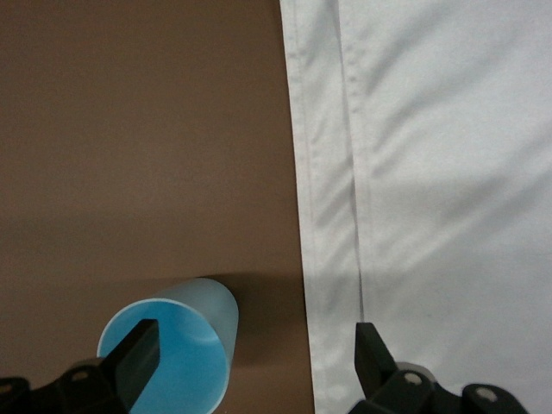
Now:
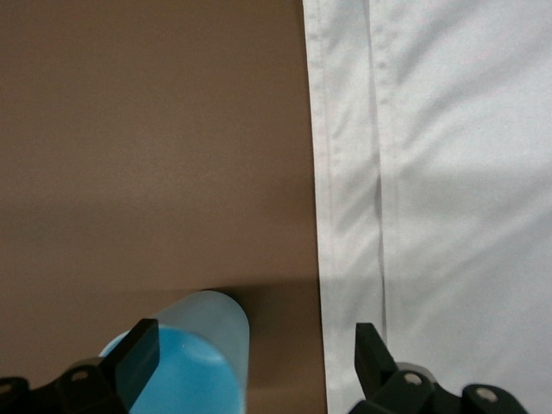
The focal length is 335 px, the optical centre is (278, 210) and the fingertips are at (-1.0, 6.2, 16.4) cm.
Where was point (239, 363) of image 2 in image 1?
[229, 342]
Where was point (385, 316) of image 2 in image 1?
[362, 302]
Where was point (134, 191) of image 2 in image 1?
[137, 193]
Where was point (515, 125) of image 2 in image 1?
[472, 129]
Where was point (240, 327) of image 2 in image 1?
[230, 310]
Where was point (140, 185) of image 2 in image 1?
[142, 189]
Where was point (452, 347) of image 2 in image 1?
[423, 328]
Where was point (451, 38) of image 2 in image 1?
[413, 54]
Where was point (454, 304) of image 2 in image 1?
[424, 290]
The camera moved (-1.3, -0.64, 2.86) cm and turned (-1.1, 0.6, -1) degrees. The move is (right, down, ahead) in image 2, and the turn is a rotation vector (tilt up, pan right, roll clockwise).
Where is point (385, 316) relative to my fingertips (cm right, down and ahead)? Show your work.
Same point in image 1: (362, 302)
Lens distortion: small
With the camera's turn undone = (362, 302) rotated by (1.1, -0.6, 1) degrees = (356, 296)
Shift in x = 356 − 385 = -29 px
Pixels from centre = 356 − 278 = 78 px
Depth = (focal length × move right − pixels from centre × move ahead) ÷ shift = (335 × (-1.3) − 78 × 2.86) ÷ (-29) = (-435.5 − 223.08) ÷ (-29) = -658.58 ÷ (-29) = 22.7 cm
Right of the camera = (x − centre x) × depth ÷ focal length = (385 − 278) × 22.7 ÷ 335 = 7.3 cm
Down from the camera = (y − centre y) × depth ÷ focal length = (316 − 210) × 22.7 ÷ 335 = 7.2 cm
From the fingertips = (right, down, depth) − fingertips = (7.3, 7.2, 22.7) − (-1.0, 6.2, 16.4) = (8.3, 1.0, 6.3) cm
Would closing now pinch that exact spot? no
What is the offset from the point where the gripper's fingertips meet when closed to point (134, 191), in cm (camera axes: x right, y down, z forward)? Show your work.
Same point in image 1: (137, 193)
Lens distortion: small
With the camera's turn undone = (137, 193) rotated by (1.1, -0.6, 1) degrees = (133, 184)
Shift in y = 184 − 191 = -7 px, too small to triangulate
Depth by eye ≈ 23.3 cm
Right of the camera = (x − centre x) × depth ÷ focal length = (134 − 278) × 23.3 ÷ 335 = -10.0 cm
Down from the camera = (y − centre y) × depth ÷ focal length = (191 − 210) × 23.3 ÷ 335 = -1.3 cm
From the fingertips = (right, down, depth) − fingertips = (-10.0, -1.3, 23.3) − (-1.0, 6.2, 16.4) = (-9.0, -7.5, 6.9) cm
Would closing now pinch that exact spot? no
